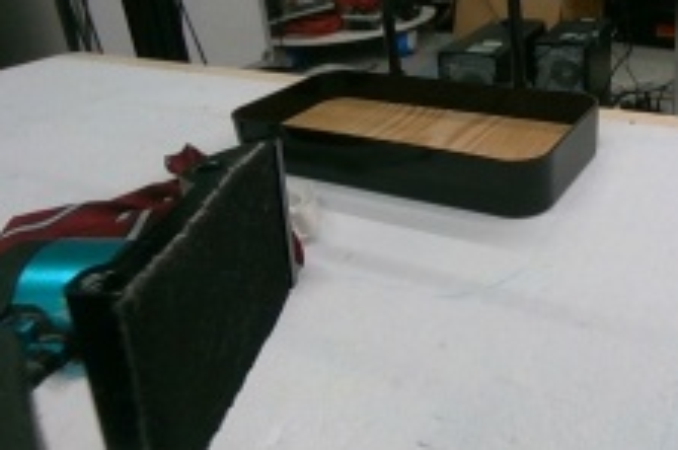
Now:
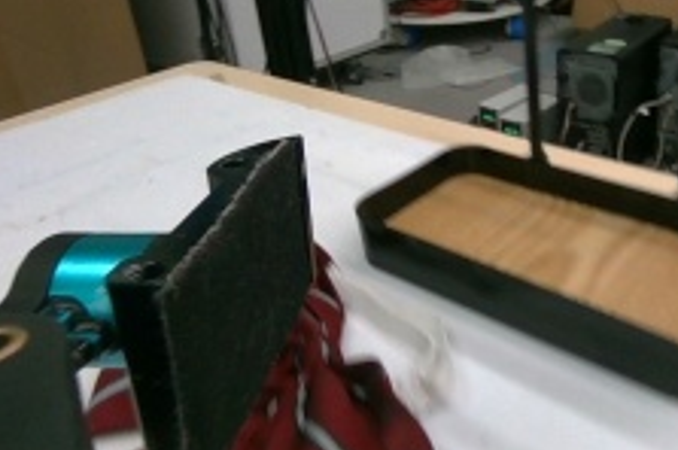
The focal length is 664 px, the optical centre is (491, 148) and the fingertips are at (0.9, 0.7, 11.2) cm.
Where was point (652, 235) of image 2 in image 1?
[494, 121]
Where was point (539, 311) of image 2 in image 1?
[401, 179]
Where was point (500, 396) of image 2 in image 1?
[363, 230]
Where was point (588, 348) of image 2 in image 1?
[441, 196]
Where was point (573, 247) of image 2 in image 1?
[427, 132]
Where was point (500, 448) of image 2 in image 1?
[361, 258]
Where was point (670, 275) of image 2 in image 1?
[505, 139]
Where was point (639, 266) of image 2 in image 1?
[482, 137]
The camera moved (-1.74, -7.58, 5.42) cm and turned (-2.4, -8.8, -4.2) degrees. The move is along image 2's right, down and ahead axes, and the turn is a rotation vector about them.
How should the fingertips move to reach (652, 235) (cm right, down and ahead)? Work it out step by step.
In image 1: (494, 121)
Lens distortion: small
Without the rotation = (494, 121) rotated by (2.4, 8.8, 4.2) degrees = (600, 97)
Disparity in y = 97 - 235 = -138 px
Pixels from centre = 97 - 148 = -51 px
Depth = (focal length × move down - pixels from centre × move ahead) / disparity = (664 × (-7.58) - (-51) × 5.42) / (-138) = (-5033.12 - (-276.42)) / (-138) = -4756.7 / (-138) = 34.5 cm
Right of the camera = (x - centre x) × depth / focal length = (652 - 491) × 34.5 / 664 = 8.4 cm
Down from the camera = (y - centre y) × depth / focal length = (235 - 148) × 34.5 / 664 = 4.5 cm
From the fingertips = (right, down, depth) - fingertips = (8.4, 4.5, 34.5) - (0.9, 0.7, 11.2) = (7.5, 3.8, 23.3) cm
Between the fingers? no
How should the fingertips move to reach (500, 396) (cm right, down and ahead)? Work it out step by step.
In image 1: (363, 230)
Lens distortion: small
Without the rotation = (363, 230) rotated by (2.4, 8.8, 4.2) degrees = (462, 195)
Disparity in y = 195 - 396 = -201 px
Pixels from centre = 195 - 148 = 47 px
Depth = (focal length × move down - pixels from centre × move ahead) / disparity = (664 × (-7.58) - 47 × 5.42) / (-201) = (-5033.12 - 254.74) / (-201) = -5287.86 / (-201) = 26.3 cm
Right of the camera = (x - centre x) × depth / focal length = (500 - 491) × 26.3 / 664 = 0.4 cm
Down from the camera = (y - centre y) × depth / focal length = (396 - 148) × 26.3 / 664 = 9.8 cm
From the fingertips = (right, down, depth) - fingertips = (0.4, 9.8, 26.3) - (0.9, 0.7, 11.2) = (-0.5, 9.1, 15.1) cm
Between the fingers? no
